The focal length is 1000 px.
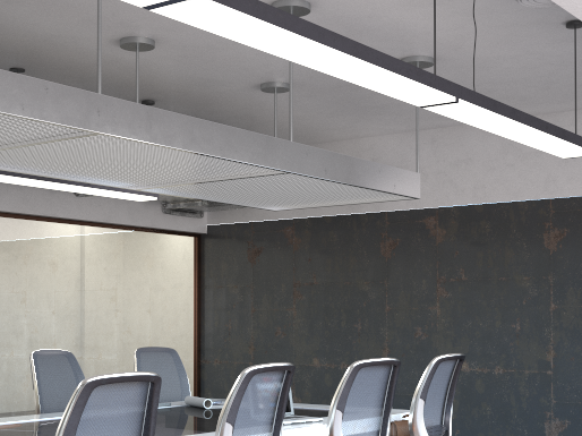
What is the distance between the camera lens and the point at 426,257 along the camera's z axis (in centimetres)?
1038

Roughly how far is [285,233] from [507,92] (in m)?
3.47

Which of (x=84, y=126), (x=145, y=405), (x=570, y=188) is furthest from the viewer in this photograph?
(x=570, y=188)

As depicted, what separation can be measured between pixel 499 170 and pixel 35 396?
5208mm

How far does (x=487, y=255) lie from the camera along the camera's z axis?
9.98m

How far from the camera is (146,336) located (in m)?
11.3

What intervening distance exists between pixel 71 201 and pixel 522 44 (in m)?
5.09

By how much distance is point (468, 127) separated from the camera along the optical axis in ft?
33.6

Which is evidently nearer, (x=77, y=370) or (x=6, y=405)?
(x=77, y=370)

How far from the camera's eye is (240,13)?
3677 millimetres

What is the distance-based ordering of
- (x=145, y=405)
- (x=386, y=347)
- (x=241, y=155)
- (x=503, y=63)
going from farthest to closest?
(x=386, y=347) > (x=503, y=63) > (x=241, y=155) > (x=145, y=405)

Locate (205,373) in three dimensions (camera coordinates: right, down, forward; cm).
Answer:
(-103, 187, 1197)

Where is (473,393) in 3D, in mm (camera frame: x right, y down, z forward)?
(1820, 1746, 9927)

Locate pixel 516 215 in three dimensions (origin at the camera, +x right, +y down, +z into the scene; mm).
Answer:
(2191, -16, 9837)

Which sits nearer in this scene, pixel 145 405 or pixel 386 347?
pixel 145 405

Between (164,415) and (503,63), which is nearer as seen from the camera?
(164,415)

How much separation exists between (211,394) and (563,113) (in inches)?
204

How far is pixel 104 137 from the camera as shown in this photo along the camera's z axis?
17.1 ft

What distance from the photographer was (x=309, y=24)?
4034 millimetres

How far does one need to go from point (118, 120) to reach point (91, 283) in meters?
5.88

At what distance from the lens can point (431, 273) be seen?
10322 millimetres

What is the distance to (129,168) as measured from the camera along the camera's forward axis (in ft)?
20.5

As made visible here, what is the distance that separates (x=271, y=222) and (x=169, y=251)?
1.26m
